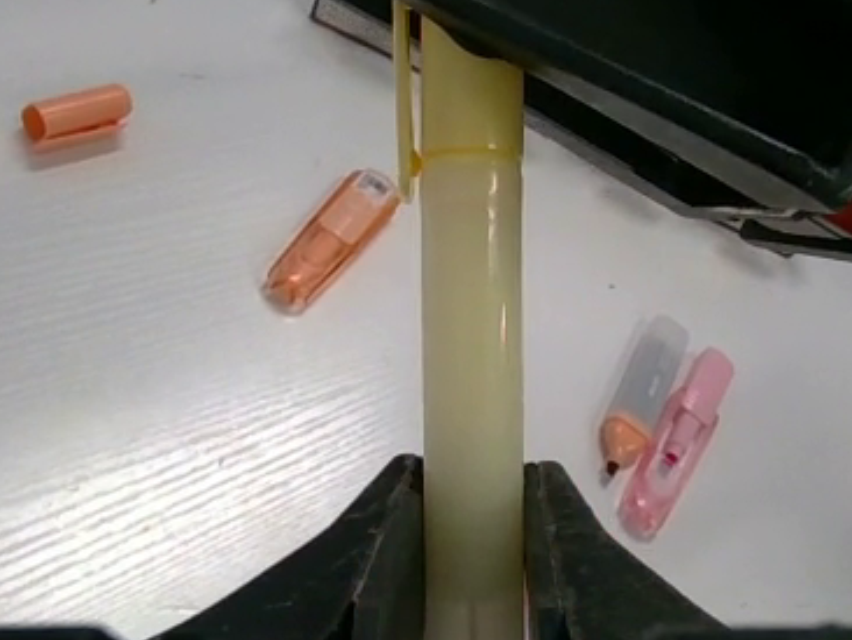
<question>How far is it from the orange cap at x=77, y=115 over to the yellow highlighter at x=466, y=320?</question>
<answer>0.305 m</answer>
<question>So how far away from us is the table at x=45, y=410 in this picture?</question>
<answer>0.317 m</answer>
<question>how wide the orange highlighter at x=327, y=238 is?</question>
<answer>0.025 m</answer>
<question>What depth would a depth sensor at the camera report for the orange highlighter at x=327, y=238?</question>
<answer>0.396 m</answer>
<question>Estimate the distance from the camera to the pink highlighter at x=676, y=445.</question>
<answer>0.428 m</answer>
